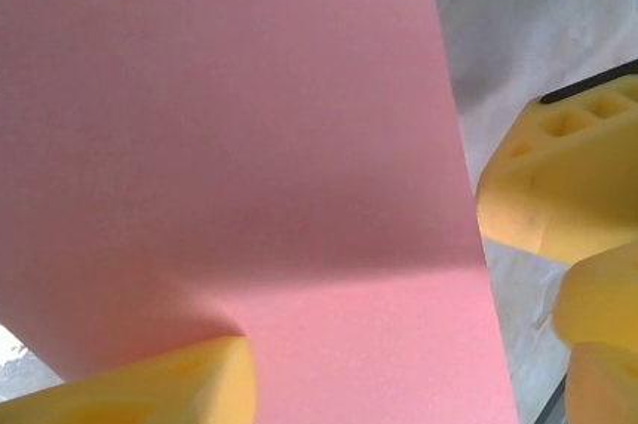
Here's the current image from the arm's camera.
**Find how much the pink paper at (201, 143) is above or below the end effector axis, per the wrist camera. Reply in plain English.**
Roughly 0.038 m up.

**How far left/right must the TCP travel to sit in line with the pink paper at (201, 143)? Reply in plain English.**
Something like 0.029 m left.

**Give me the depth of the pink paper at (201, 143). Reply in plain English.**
Somewhere near 0.080 m.

